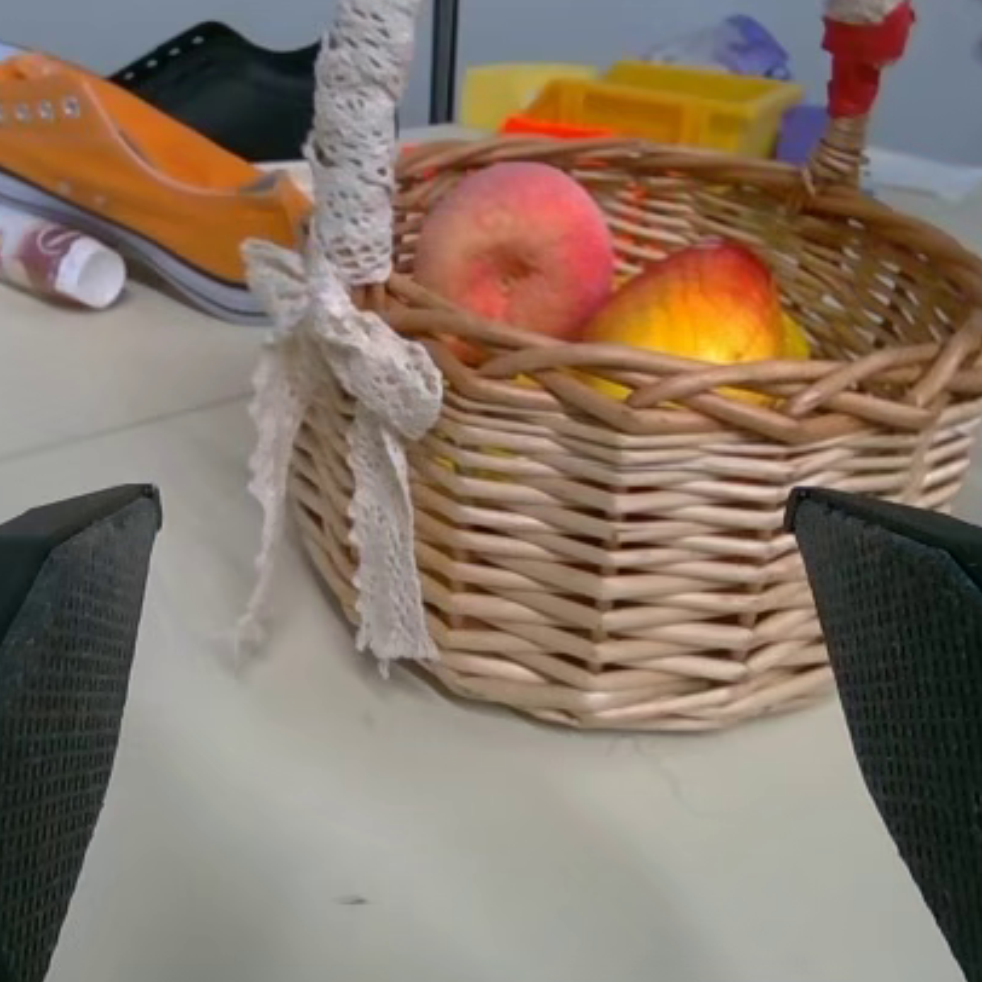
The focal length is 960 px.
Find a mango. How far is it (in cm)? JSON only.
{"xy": [697, 305], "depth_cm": 23.5}
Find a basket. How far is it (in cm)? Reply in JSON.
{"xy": [659, 569], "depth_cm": 21.1}
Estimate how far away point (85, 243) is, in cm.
46.3
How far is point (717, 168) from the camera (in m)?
0.336
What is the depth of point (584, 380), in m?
0.198
